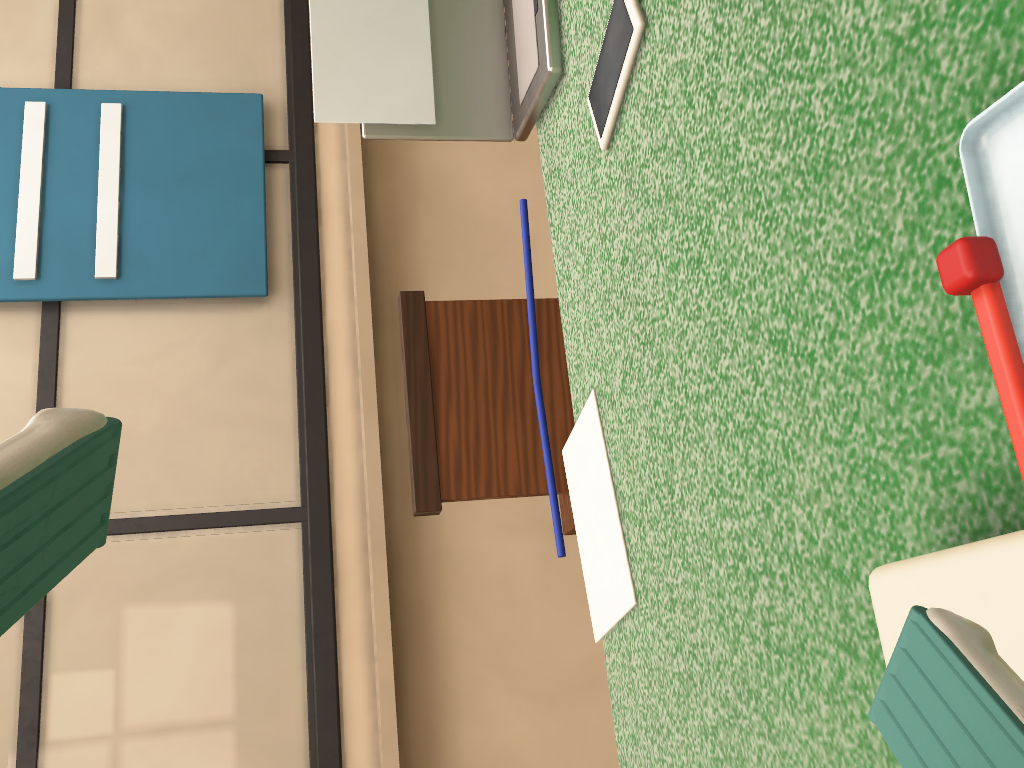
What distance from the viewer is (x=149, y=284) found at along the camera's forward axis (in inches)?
108.13

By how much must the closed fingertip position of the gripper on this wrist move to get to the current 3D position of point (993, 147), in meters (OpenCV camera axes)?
(0.195, -0.130, 0.205)

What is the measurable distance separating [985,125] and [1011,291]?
0.225ft

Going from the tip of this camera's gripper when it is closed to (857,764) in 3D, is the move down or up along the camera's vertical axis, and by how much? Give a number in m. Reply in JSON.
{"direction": "down", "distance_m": 0.169}

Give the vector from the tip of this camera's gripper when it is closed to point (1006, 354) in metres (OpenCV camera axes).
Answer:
(0.172, -0.044, 0.153)

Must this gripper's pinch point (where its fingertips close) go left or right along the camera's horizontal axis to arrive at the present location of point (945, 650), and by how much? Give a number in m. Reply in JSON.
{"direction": "right", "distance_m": 0.073}

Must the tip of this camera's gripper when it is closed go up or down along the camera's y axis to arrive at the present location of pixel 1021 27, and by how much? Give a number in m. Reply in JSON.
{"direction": "up", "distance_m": 0.173}

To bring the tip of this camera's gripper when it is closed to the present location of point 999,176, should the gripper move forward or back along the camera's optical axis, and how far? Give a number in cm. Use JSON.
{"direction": "forward", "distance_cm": 20.2}

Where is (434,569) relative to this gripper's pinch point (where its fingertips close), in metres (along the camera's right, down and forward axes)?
(-0.224, 0.504, 2.513)

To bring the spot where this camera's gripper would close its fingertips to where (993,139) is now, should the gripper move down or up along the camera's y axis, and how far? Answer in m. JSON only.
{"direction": "up", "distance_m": 0.133}

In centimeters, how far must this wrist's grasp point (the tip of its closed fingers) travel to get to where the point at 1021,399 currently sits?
23.0

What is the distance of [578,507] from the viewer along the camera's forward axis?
3.287 ft

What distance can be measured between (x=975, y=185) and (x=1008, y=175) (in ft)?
0.04

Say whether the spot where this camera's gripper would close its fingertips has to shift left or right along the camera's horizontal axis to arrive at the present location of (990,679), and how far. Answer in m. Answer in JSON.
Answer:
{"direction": "right", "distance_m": 0.076}

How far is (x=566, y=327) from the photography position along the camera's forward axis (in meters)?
1.03

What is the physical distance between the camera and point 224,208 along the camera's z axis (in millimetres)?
2868

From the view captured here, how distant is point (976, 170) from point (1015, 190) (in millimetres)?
20

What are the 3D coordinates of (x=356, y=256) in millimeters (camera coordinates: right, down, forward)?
(-466, -382, 2771)

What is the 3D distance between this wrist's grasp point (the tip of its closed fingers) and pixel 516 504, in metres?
2.64

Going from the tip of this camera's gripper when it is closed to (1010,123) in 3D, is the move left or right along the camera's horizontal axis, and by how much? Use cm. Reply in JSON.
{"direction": "right", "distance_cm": 19.7}
